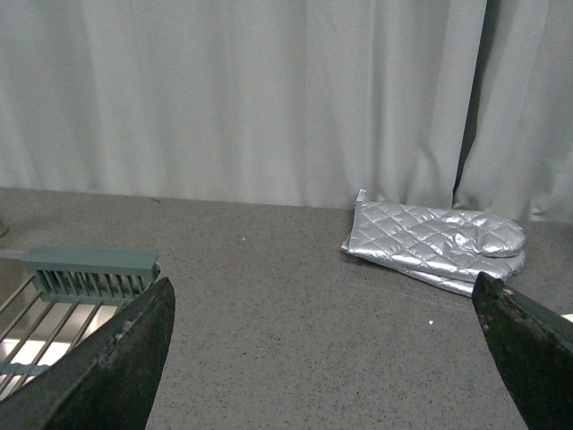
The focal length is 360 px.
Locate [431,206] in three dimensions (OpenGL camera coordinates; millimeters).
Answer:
(263, 25, -643)

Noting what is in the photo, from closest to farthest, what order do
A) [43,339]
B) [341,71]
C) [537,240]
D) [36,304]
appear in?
[43,339] < [36,304] < [341,71] < [537,240]

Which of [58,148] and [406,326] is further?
[58,148]

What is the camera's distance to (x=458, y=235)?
54.1 centimetres

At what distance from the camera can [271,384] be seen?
1.208 feet

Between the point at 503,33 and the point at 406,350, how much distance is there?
45.2cm

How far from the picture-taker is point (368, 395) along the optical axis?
361 mm

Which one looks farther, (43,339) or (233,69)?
(233,69)

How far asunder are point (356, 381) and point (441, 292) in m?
0.20

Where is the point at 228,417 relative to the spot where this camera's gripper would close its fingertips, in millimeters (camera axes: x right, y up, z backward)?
(-65, -170, -237)

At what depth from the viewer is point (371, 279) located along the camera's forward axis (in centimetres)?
50.9

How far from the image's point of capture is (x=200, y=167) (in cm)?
64.7

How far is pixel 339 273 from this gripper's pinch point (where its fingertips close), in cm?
42.5

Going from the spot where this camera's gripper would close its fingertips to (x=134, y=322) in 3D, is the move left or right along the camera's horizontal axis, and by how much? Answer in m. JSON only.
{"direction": "left", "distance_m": 0.043}

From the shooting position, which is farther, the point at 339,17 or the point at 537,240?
the point at 537,240

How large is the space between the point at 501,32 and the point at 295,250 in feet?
1.40

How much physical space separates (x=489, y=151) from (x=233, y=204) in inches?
17.61

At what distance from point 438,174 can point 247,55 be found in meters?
0.37

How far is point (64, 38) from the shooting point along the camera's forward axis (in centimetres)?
54.9

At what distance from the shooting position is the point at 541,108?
555 mm

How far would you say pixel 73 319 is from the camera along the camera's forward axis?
45.0 centimetres

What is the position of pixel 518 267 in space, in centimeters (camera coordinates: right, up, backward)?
(33.5, -6.8, -51.0)

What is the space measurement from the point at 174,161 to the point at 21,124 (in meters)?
0.28

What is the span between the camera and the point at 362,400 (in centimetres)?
35.6

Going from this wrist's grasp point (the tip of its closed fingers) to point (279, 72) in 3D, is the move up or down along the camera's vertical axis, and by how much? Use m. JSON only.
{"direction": "up", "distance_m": 0.246}

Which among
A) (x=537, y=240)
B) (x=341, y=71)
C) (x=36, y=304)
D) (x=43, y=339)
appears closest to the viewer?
(x=43, y=339)

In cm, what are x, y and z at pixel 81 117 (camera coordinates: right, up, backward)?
(-35.6, 17.8, -61.6)
